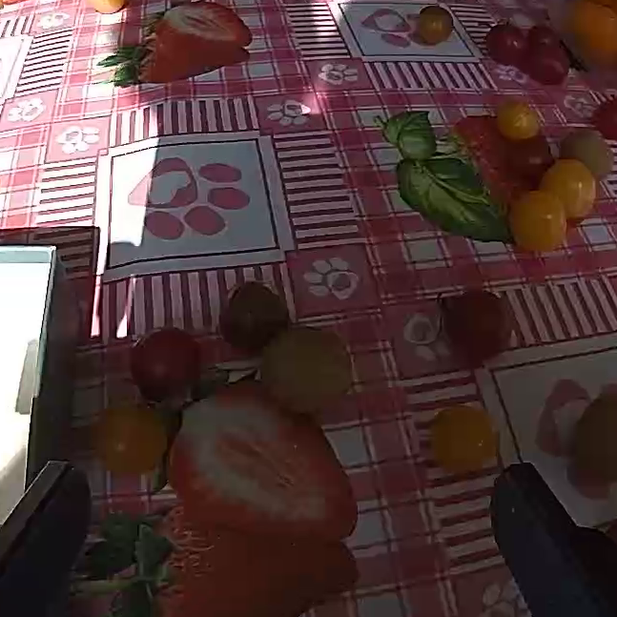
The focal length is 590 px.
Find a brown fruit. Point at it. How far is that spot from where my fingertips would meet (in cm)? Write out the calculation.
Where the fingertips would meet: pixel (287, 463), depth ~ 13.1 cm
Brown fruit: pixel (254, 318), depth ~ 17.9 cm
Ahead = object depth - fingertip depth = 17.9 - 13.1 = 4.8 cm
Right of the fingertips ~ -1.0 cm
Down from the fingertips ~ -3.2 cm
Straight-line distance = sqrt(ahead**2 + right**2 + down**2) = sqrt(4.8**2 + (-1.0)**2 + (-3.2)**2) = 5.9 cm
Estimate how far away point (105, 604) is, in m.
0.147
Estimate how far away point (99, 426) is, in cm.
15.9
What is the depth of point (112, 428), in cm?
15.8
